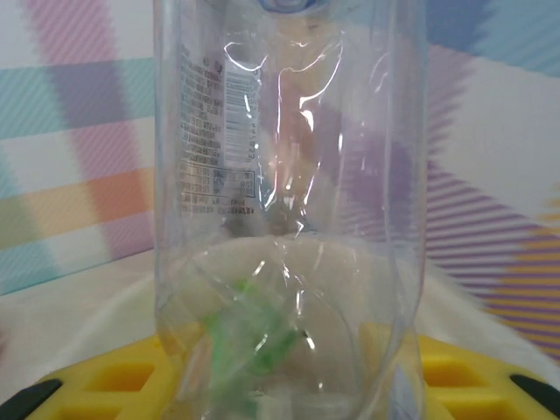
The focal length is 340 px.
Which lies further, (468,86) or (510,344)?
(510,344)

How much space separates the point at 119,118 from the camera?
1.706ft

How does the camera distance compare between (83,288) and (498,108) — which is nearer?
(498,108)

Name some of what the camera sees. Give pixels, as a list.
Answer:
- clear crumpled plastic bottle (289, 220)

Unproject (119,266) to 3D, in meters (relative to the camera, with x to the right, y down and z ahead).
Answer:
(-0.286, 0.101, 0.626)

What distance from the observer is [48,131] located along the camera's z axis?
481mm

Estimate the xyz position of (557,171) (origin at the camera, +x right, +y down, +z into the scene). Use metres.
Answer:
(0.180, -0.025, 0.217)

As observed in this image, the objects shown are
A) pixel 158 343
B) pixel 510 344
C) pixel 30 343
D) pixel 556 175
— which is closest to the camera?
pixel 158 343

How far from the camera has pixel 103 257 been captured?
0.64m

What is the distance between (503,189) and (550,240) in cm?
4.5

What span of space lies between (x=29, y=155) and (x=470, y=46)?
54.8 centimetres

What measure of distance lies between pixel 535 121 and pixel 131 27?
0.48 m

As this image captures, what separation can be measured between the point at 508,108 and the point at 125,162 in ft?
1.72

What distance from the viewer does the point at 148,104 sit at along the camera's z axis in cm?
53.0

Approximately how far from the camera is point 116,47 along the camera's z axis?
0.47 meters

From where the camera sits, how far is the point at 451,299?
315mm

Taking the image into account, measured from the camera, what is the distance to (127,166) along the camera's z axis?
0.57 m

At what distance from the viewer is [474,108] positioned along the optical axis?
253 millimetres
